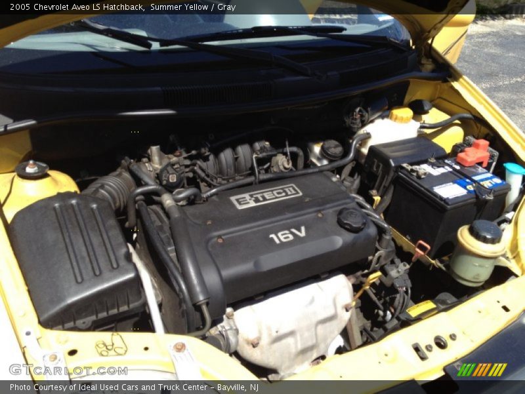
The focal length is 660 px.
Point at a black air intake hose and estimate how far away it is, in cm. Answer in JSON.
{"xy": [113, 188], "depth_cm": 134.3}
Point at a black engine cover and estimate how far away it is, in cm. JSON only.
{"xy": [273, 236], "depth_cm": 131.2}
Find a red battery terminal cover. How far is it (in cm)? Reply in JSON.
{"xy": [474, 154], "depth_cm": 153.3}
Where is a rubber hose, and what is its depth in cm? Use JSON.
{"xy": [294, 173], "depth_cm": 148.2}
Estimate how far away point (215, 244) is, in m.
1.281
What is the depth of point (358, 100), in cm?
155.5
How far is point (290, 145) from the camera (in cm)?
155.6
